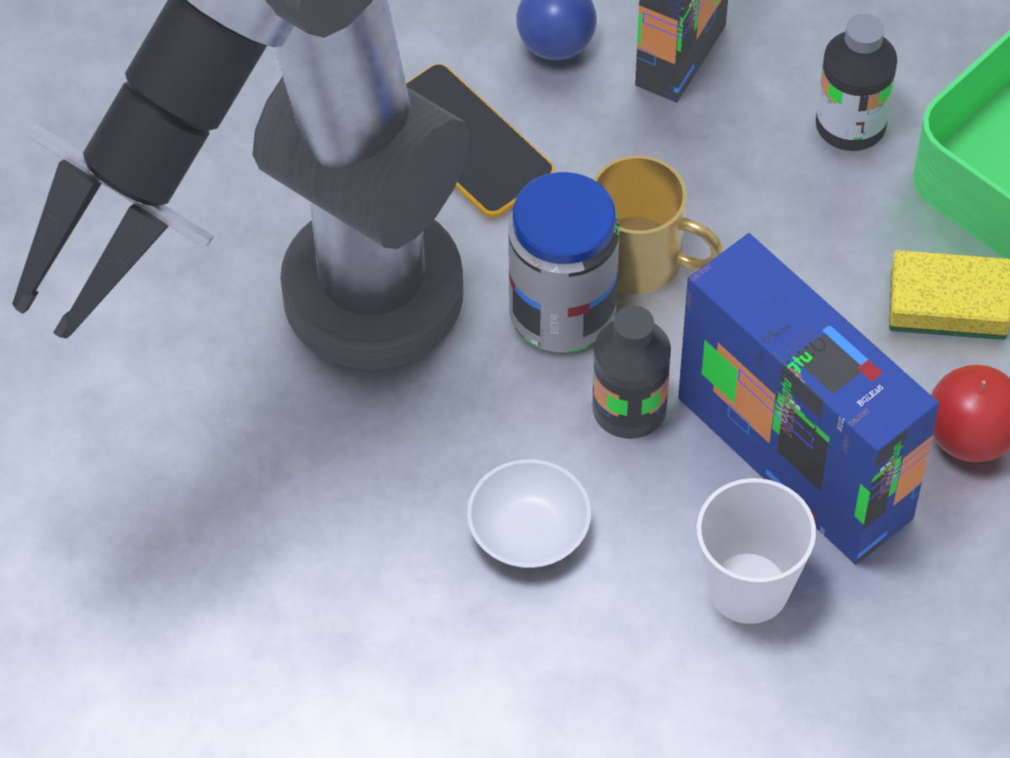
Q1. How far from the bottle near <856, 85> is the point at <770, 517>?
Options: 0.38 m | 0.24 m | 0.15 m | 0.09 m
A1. 0.38 m

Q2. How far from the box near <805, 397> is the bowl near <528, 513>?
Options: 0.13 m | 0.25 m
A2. 0.25 m

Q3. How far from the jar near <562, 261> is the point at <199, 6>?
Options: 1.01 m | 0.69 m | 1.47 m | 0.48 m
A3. 0.48 m

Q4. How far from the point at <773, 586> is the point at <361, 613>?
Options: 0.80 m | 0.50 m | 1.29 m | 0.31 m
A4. 0.31 m

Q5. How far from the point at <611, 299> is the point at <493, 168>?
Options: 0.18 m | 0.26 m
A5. 0.18 m

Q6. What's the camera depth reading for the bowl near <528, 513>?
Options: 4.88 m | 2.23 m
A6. 2.23 m

